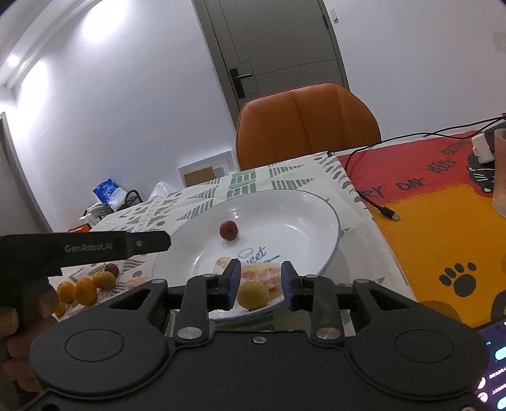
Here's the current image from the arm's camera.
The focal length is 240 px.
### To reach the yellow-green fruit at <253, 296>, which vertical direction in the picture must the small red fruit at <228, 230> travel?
Down.

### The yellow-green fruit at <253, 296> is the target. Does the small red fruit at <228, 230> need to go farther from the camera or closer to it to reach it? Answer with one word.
Closer.

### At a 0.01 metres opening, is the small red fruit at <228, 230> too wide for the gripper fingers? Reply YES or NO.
YES.

